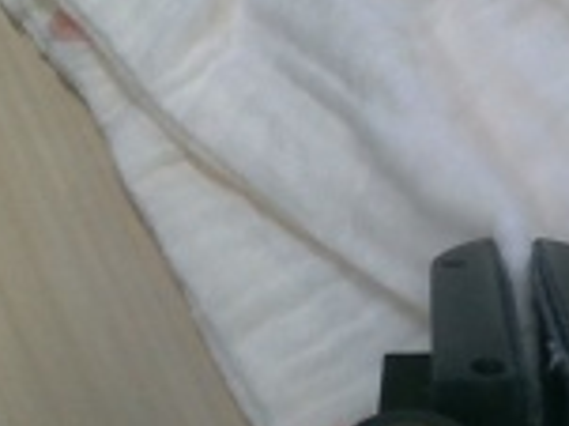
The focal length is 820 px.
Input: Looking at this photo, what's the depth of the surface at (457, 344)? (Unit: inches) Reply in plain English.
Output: The surface at (457, 344) has a depth from the camera of 3.0 inches.
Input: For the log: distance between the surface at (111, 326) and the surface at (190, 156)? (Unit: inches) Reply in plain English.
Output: A straight line from the surface at (111, 326) to the surface at (190, 156) would be 1.2 inches long.
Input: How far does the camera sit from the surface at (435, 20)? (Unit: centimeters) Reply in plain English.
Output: The surface at (435, 20) has a depth from the camera of 12.1 centimeters.
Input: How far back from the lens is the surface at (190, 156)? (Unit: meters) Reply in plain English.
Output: The surface at (190, 156) appears at a camera distance of 0.124 meters.
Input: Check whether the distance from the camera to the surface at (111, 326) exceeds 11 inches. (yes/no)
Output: no
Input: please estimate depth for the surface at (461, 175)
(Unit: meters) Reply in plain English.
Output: Seen from the camera, the surface at (461, 175) lies at a depth of 0.100 meters.
